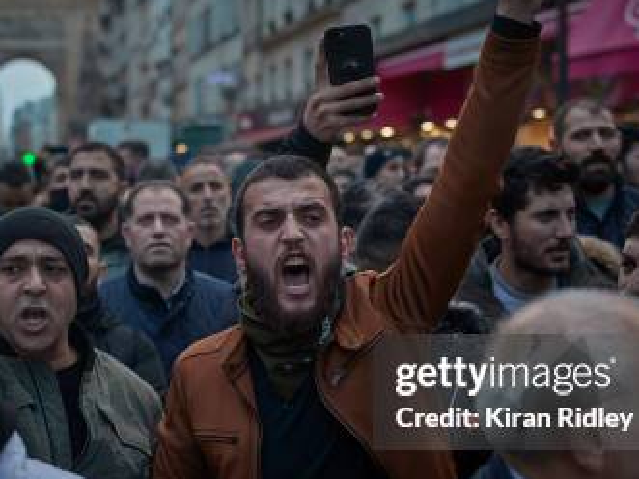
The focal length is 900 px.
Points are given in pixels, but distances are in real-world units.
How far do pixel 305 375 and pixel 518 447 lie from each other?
93 centimetres

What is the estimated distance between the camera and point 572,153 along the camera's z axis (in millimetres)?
6461

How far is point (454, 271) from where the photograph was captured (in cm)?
258

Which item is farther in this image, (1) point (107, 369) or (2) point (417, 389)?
(1) point (107, 369)

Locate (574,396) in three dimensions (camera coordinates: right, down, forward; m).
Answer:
(0.50, 0.31, 1.79)

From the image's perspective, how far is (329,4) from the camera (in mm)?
31448

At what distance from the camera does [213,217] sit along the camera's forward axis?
21.9ft

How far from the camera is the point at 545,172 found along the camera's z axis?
4174mm

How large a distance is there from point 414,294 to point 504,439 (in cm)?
85

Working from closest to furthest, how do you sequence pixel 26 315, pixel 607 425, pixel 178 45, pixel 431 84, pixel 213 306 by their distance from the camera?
pixel 607 425 → pixel 26 315 → pixel 213 306 → pixel 431 84 → pixel 178 45

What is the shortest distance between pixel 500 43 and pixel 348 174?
725 cm

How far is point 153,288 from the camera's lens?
4.97 m

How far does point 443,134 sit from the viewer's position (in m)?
19.3

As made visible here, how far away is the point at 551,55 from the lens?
1540cm

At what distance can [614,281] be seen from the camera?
449cm

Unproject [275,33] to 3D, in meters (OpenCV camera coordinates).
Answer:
(-1.84, -8.44, 37.07)

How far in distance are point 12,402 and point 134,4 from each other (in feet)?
257

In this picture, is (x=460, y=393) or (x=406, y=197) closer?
(x=460, y=393)

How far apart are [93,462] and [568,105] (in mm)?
5050

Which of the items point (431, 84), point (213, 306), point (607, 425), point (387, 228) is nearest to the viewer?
point (607, 425)

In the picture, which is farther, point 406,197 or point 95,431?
point 406,197

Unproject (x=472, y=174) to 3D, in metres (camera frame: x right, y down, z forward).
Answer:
(0.42, -0.18, 2.50)

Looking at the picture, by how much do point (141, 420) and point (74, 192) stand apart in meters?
3.82
